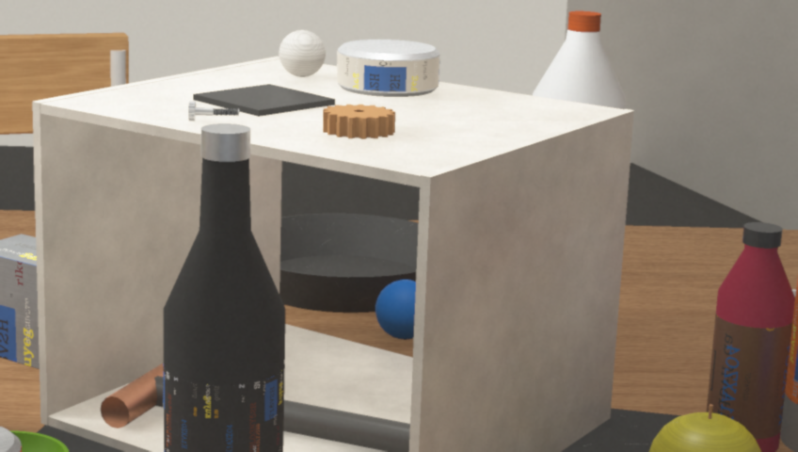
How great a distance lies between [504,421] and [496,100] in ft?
0.895

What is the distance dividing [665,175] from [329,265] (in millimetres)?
4070

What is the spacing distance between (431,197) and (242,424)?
0.189m

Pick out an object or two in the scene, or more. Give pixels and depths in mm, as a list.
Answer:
- bottle [224, 319]: 936 mm
- bolt [208, 111]: 1139 mm

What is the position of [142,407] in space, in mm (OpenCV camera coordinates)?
(-205, 145, 1244)

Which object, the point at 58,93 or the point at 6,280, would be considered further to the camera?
the point at 58,93

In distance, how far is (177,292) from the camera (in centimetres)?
95.3

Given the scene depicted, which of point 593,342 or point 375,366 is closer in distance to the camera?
point 593,342

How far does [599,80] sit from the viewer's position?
143.3cm

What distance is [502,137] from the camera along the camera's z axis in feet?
3.692

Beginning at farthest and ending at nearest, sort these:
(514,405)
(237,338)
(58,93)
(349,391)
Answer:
(58,93) > (349,391) > (514,405) > (237,338)

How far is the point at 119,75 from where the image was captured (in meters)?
2.876

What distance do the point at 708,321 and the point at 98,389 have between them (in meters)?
0.626

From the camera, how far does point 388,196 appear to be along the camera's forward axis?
205.51 inches

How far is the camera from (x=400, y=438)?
1190 mm

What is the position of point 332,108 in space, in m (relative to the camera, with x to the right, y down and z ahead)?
(-0.048, -0.085, 1.128)

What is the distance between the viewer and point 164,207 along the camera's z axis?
1327mm

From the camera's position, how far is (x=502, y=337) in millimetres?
1122
